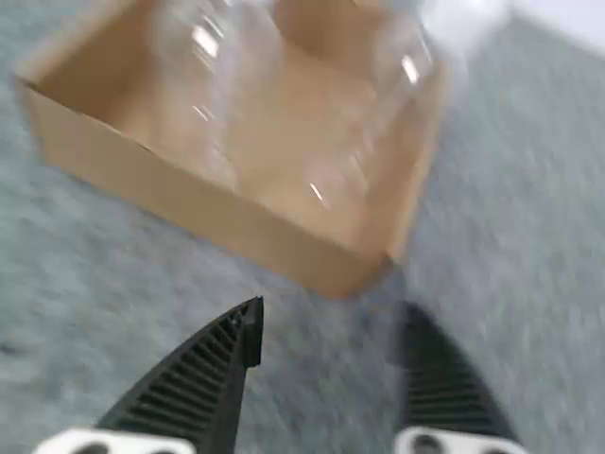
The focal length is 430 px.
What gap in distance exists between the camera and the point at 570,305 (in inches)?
9.37

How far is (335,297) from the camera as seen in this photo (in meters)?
0.200

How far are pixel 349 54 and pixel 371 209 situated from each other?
0.360 ft

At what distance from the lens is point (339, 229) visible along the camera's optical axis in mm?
220

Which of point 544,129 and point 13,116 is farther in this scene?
point 544,129

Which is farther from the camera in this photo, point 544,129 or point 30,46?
point 544,129

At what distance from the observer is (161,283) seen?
0.597 ft

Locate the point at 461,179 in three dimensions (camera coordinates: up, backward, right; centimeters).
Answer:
(2.9, -25.5, 9.0)

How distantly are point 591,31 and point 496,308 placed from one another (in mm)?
318

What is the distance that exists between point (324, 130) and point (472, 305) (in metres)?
0.126

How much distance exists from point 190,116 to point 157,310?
0.351 ft

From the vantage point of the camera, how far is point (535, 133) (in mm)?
295

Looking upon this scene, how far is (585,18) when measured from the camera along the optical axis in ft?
1.247

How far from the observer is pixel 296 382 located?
180 millimetres

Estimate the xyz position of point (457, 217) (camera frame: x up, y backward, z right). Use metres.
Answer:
(0.006, -0.242, 0.083)

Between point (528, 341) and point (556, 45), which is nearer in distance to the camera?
point (528, 341)

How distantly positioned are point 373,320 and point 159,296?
9.7 cm

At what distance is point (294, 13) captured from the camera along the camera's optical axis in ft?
0.858

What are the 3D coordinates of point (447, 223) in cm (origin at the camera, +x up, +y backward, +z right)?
(0.2, -23.8, 7.6)

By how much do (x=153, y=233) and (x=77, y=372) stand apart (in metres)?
0.062

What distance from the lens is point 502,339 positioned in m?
0.217
